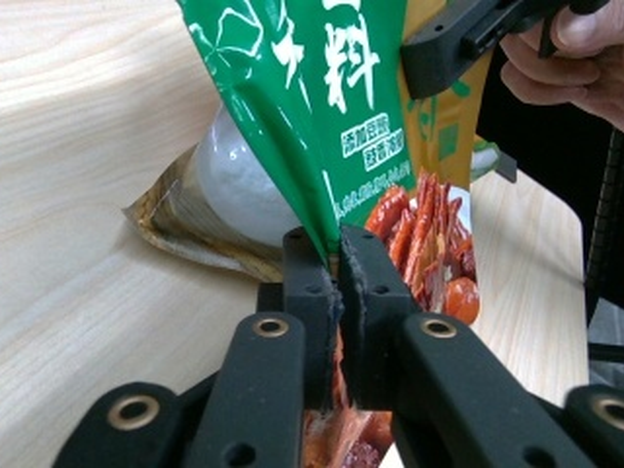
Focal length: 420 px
1. Who's closer to the camera, the spot at (316,143) or the spot at (533,387)?
the spot at (316,143)
2. distance from camera to the spot at (233,75)?
7.9 centimetres
3. How far away does the spot at (509,404) sit from the point where this was shot?
5.6 centimetres
